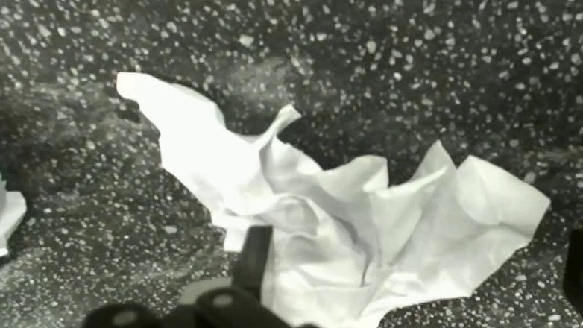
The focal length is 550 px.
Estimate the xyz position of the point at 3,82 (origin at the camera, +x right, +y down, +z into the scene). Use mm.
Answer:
(-100, -28, 196)

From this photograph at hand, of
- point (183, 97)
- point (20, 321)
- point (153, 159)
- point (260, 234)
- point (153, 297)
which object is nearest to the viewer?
point (260, 234)

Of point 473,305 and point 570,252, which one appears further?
point 473,305

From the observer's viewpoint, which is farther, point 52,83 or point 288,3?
point 52,83

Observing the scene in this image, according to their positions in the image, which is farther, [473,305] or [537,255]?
[473,305]

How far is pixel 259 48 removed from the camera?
166 mm

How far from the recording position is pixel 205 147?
0.609 ft

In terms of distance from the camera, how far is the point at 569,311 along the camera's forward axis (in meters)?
0.207

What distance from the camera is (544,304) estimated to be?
0.684 ft

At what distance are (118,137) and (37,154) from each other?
0.124 feet

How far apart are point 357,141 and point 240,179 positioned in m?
0.042

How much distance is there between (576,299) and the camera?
0.150 meters

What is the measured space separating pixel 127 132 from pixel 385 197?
3.74 inches

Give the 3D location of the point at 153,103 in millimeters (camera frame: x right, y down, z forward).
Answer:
(-46, -20, 185)

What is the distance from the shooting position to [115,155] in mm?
208

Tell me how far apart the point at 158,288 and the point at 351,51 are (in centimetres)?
15.4

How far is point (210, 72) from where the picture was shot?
0.175 metres

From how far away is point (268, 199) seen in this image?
0.610 feet

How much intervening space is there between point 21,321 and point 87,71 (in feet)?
0.581

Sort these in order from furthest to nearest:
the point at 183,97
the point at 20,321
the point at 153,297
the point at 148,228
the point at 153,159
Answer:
the point at 20,321 → the point at 153,297 → the point at 148,228 → the point at 153,159 → the point at 183,97

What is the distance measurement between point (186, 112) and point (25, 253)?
0.130 metres

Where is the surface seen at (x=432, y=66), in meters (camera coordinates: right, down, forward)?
(0.041, -0.028, 0.157)

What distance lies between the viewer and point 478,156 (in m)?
0.173
